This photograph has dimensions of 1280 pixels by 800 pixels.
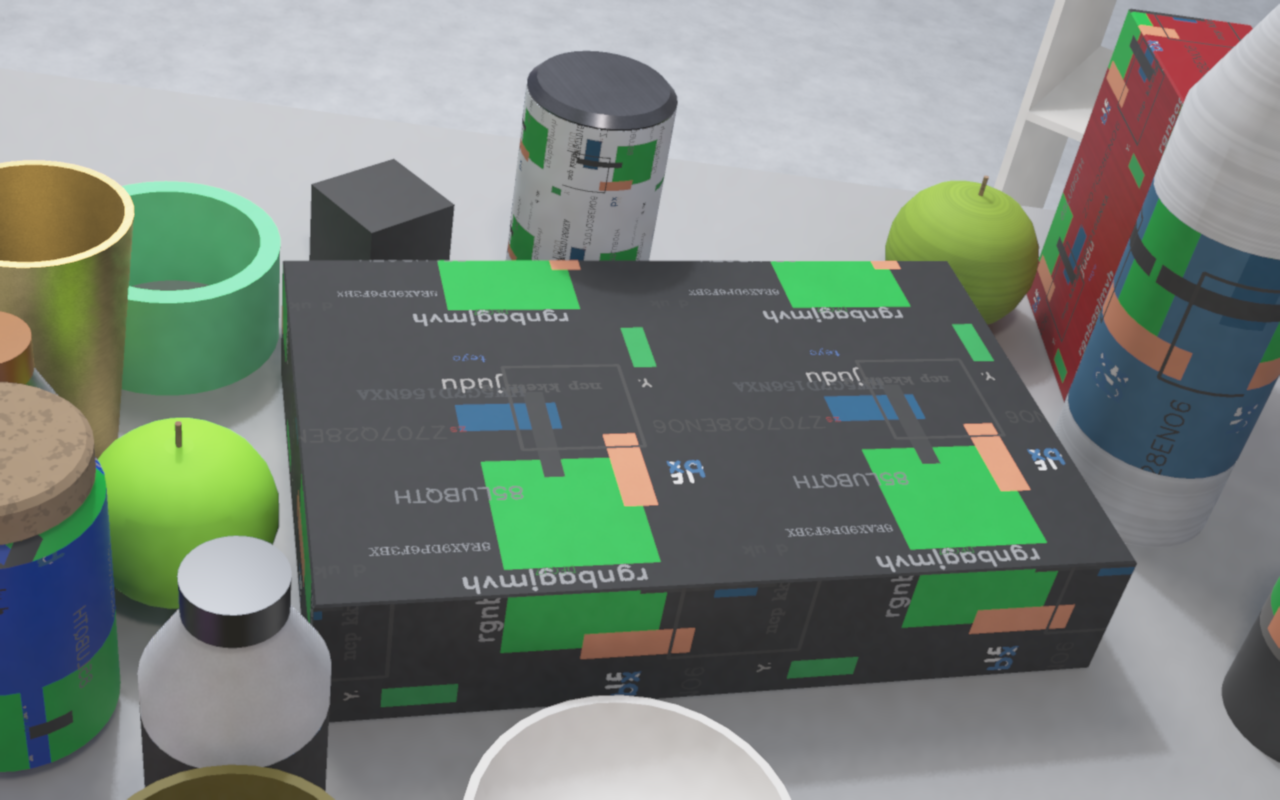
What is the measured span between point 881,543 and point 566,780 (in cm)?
14.2

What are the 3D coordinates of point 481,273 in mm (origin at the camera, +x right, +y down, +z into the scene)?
(-67, -53, 684)

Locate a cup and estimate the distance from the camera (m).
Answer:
[73,288], 0.573 m

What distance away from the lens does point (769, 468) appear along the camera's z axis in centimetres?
61.2

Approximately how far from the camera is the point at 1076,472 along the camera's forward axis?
0.64 meters

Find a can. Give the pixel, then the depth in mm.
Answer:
(590, 159), 686 mm

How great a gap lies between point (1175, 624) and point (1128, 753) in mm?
81

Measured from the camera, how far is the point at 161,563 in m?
0.55

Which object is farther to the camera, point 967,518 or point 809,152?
point 809,152

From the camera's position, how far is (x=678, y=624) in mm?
568

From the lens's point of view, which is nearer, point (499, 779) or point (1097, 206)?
point (499, 779)

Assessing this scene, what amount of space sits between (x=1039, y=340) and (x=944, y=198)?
9.3cm

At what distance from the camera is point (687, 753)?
1.814 ft

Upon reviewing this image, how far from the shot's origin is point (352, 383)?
61.5 centimetres

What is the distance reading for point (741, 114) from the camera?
2.27 meters

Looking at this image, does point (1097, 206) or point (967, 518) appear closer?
point (967, 518)

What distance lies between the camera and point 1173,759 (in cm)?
60.7

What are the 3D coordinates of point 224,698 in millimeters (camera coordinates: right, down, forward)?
(-113, 81, 441)

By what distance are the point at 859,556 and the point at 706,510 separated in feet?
0.19
